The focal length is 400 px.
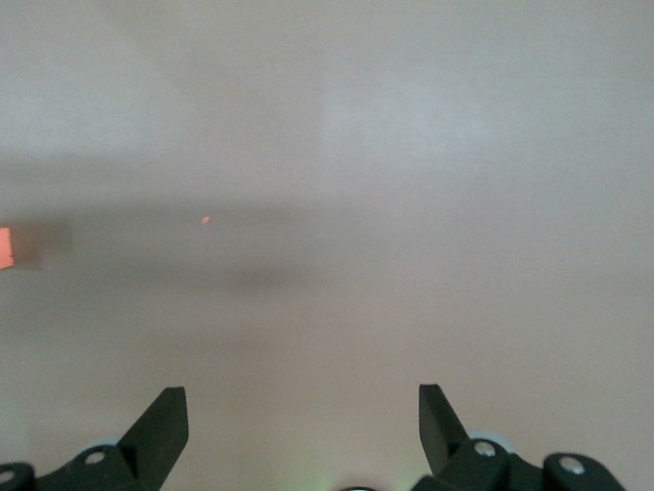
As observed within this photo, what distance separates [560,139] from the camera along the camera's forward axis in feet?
1.82

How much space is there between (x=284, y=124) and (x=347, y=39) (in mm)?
145

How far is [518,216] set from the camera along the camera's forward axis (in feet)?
1.91

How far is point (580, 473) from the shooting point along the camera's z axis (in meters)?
0.09

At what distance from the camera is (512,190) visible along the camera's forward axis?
0.58 metres

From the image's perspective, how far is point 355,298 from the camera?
0.63 metres

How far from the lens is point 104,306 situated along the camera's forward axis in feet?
2.15

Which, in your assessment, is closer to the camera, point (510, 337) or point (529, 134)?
point (529, 134)

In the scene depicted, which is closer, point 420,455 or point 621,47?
point 621,47

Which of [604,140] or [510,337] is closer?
[604,140]

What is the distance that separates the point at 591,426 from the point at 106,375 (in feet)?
2.72

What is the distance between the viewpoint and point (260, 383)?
67.0 cm

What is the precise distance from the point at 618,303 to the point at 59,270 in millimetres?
892

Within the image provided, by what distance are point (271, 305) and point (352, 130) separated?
0.30m

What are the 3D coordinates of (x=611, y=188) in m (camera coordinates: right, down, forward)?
(0.408, -0.084, 0.567)

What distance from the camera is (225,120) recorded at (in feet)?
1.90

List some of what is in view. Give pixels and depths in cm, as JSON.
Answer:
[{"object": "orange block", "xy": [5, 248], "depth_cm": 62.8}]

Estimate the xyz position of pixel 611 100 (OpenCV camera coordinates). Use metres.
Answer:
(0.390, -0.202, 0.541)
